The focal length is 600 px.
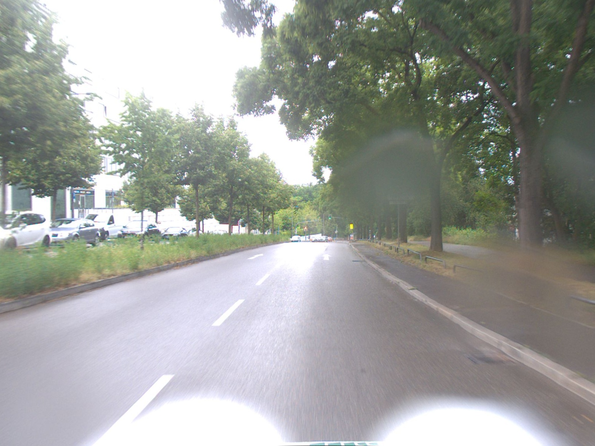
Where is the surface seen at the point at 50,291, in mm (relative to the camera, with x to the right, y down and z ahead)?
(-4793, 1273, 11930)

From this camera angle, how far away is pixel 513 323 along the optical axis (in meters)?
8.29

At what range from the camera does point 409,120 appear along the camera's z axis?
2113 centimetres

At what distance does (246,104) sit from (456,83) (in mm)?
7897

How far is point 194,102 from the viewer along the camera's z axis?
29.4 meters

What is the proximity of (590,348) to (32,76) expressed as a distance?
11524 mm

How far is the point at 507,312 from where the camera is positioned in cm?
935

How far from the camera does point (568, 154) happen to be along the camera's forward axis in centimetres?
2377

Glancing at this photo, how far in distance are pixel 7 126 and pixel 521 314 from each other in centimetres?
996

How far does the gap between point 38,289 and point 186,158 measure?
21.1m

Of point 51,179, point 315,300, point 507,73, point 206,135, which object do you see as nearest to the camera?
point 315,300

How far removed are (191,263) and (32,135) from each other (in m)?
9.86

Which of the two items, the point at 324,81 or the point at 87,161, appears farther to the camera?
the point at 87,161

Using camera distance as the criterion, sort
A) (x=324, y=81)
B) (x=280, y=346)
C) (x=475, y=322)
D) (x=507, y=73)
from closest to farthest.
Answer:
(x=280, y=346) → (x=475, y=322) → (x=507, y=73) → (x=324, y=81)

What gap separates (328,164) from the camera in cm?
4466

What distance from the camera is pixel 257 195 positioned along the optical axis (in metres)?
46.8

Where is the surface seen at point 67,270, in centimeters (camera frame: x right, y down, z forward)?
(-472, 93, 1256)

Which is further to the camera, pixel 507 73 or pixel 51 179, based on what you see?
pixel 51 179

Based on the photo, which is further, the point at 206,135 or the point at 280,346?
the point at 206,135

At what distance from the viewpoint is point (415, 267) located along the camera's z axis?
19.4 metres

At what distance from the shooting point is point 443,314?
1017 cm

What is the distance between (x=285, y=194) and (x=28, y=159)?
4464cm

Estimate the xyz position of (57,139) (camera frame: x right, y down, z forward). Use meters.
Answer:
(-4.67, -1.55, 11.93)
